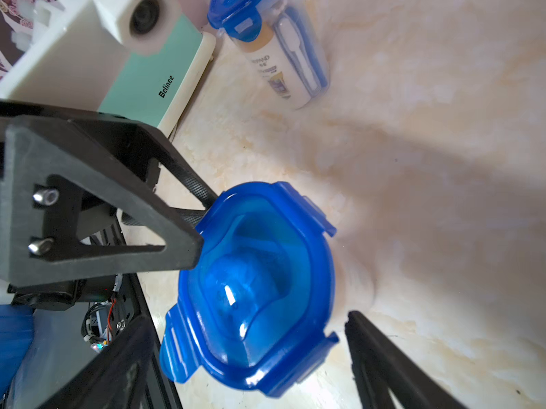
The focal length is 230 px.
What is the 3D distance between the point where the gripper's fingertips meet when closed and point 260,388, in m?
0.023

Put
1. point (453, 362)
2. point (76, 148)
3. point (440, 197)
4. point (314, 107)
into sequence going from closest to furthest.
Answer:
1. point (76, 148)
2. point (453, 362)
3. point (440, 197)
4. point (314, 107)

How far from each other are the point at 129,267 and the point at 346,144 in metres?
0.240

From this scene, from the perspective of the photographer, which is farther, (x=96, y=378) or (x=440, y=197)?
(x=440, y=197)

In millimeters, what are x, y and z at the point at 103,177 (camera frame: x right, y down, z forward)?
(-68, -10, 85)

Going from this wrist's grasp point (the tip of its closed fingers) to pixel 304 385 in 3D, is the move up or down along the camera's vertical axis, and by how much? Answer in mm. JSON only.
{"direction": "down", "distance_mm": 107}

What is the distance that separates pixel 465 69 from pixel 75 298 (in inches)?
22.39

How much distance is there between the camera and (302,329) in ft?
0.319

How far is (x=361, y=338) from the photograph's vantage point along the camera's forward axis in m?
0.090

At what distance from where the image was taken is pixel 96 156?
3.47 inches

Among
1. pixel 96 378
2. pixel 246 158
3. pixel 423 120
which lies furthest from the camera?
pixel 246 158

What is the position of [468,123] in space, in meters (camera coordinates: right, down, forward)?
(0.167, -0.065, 0.216)

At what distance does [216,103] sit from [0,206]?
1.268 feet

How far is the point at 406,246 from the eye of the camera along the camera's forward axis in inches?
8.37

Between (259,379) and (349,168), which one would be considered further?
(349,168)

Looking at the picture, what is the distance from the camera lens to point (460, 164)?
210mm

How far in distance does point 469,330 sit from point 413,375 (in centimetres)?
15.3

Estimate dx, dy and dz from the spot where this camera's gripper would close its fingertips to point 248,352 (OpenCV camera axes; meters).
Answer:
(-0.001, 0.014, 0.007)

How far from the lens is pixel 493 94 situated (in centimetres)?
21.3

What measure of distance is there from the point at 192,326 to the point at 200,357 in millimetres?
14

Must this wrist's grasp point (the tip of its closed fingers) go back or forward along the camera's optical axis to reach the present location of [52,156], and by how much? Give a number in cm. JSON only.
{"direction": "back", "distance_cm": 1.9}

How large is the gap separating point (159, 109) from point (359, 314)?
18.69 inches

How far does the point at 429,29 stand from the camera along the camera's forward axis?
0.840ft

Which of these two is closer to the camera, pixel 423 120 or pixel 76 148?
pixel 76 148

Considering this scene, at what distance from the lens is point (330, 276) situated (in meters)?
0.099

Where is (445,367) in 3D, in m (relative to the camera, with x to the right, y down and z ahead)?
(0.121, 0.108, 0.181)

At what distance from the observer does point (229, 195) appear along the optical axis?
0.128 m
